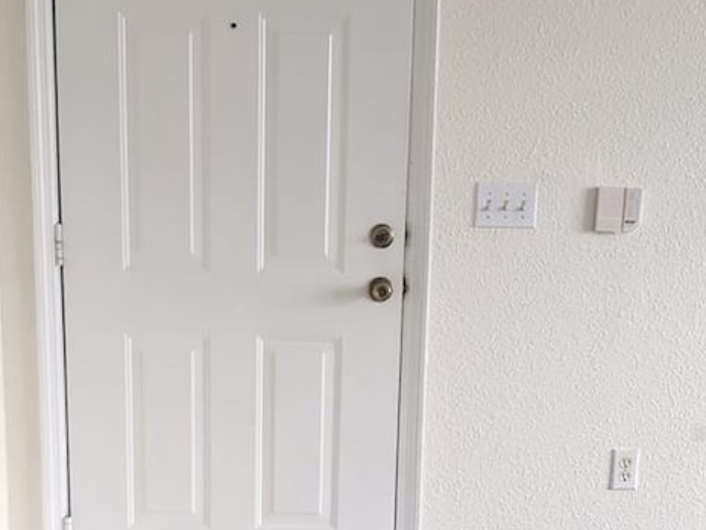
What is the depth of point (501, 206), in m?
3.084
